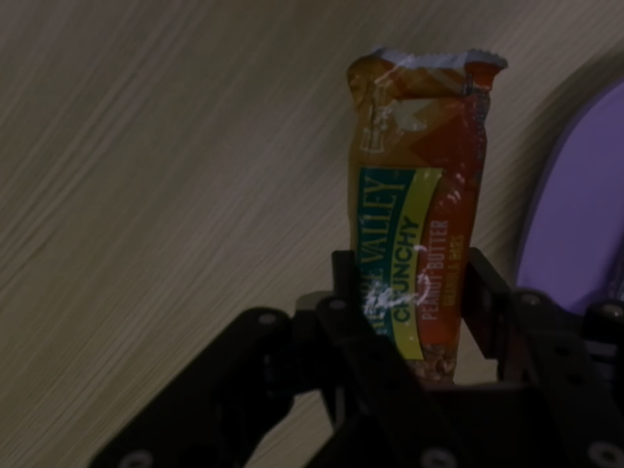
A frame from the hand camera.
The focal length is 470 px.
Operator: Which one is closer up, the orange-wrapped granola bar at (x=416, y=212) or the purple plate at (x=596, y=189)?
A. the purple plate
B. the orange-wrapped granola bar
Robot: B.
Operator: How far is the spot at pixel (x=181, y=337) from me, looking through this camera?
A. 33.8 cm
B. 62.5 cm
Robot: A.
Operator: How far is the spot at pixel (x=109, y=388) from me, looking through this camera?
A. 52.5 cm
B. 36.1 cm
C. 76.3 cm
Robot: B.
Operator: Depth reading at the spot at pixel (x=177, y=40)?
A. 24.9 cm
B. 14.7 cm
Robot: A.
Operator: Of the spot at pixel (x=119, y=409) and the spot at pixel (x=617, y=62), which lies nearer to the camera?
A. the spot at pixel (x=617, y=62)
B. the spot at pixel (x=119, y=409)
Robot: A.
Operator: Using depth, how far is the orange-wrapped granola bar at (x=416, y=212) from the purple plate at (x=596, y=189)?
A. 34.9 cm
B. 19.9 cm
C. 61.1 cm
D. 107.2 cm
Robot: B.
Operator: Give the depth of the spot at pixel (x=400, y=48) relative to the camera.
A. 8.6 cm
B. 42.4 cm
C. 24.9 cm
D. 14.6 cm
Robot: C.
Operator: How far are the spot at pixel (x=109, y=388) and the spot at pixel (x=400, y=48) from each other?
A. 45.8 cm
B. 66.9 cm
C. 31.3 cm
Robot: C.
